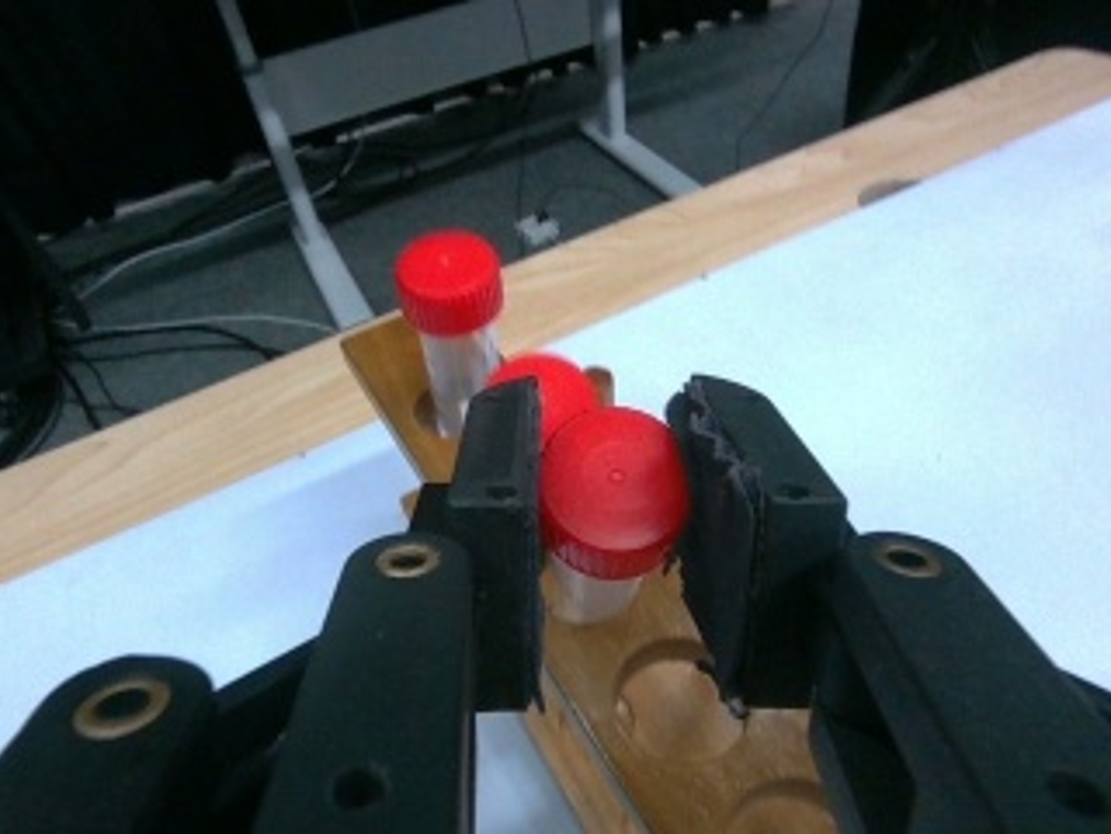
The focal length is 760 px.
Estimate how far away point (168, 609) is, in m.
0.261
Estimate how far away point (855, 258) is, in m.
0.357
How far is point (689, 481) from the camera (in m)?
0.091
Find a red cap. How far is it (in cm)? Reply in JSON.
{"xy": [616, 495], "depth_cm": 8.9}
